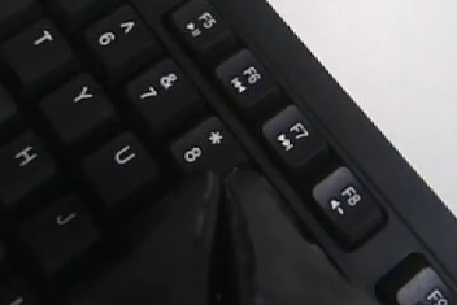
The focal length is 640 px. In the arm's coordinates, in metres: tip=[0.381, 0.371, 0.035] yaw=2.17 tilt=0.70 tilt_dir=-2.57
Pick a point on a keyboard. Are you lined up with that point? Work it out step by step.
Keyboard: pixel (33, 46)
Where the gripper would land if it went straight down: (213, 259)
Error right in the image ~ -0.046 m
Error up in the image ~ 0.051 m
Image right, in the arm's axes = (cos(yaw), sin(yaw)) = (cos(2.17), sin(2.17)) = (-0.564, 0.826)
Image up, in the arm's axes = (-sin(yaw), cos(yaw)) = (-0.826, -0.564)
Move = error right * image right + error up * image up = -0.046 * (-0.564, 0.826) + 0.051 * (-0.826, -0.564) = (-0.016, -0.067) m
Goal = tip + move = (0.381, 0.371) + (-0.016, -0.067) = (0.365, 0.304) m
Length of the move = sqrt((-0.016)**2 + (-0.067)**2) = 0.069 m
Lined up (within 0.02 m)? 0.069 >= 0.02, so no
